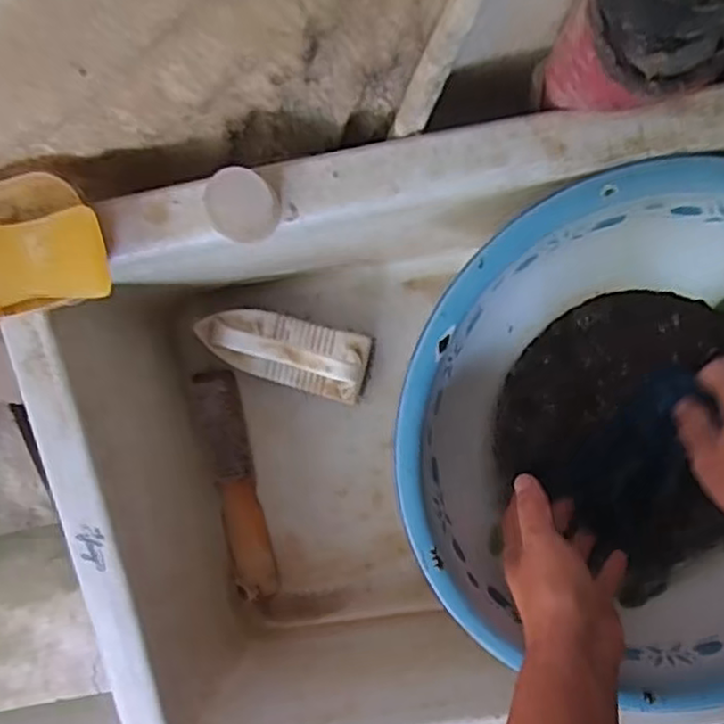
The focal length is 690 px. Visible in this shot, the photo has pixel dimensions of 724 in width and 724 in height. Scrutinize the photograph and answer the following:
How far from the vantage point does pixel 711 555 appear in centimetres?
51.8

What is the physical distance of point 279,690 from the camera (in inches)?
21.23

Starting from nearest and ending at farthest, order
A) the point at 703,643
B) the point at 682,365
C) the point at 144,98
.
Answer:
1. the point at 144,98
2. the point at 703,643
3. the point at 682,365

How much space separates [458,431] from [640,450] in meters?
0.150

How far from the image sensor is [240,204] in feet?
1.441

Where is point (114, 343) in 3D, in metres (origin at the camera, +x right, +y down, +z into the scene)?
(-0.178, -0.004, 0.549)

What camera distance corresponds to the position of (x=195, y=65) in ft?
1.228

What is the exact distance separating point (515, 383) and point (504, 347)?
0.108 feet

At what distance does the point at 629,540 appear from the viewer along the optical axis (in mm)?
524

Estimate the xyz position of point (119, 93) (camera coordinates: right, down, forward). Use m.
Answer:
(-0.114, -0.122, 0.390)

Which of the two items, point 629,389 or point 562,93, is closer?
point 562,93

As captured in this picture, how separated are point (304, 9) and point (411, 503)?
27.0cm

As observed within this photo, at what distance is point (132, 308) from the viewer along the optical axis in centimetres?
59.1

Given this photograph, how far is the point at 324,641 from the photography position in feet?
2.053

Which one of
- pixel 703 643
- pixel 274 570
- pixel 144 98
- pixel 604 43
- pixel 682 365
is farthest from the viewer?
pixel 274 570

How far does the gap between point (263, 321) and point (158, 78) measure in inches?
10.07

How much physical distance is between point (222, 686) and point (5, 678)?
80.5 centimetres

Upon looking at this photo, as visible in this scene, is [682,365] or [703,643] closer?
[703,643]

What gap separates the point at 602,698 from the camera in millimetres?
364

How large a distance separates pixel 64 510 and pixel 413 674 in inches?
11.44

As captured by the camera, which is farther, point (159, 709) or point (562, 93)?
point (159, 709)

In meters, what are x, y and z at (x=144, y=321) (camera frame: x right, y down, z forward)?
(-0.171, -0.023, 0.605)

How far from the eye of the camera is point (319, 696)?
52.0 cm
